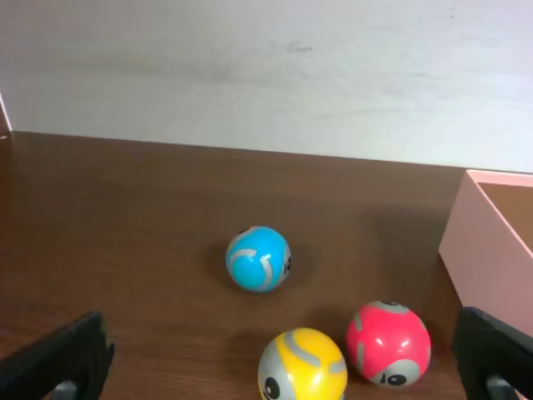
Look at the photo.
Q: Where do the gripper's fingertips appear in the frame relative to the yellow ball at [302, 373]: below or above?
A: above
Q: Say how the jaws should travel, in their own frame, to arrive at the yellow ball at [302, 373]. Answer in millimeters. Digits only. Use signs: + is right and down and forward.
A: (+11, +118, +80)
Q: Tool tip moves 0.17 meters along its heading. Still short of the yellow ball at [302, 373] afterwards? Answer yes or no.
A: no
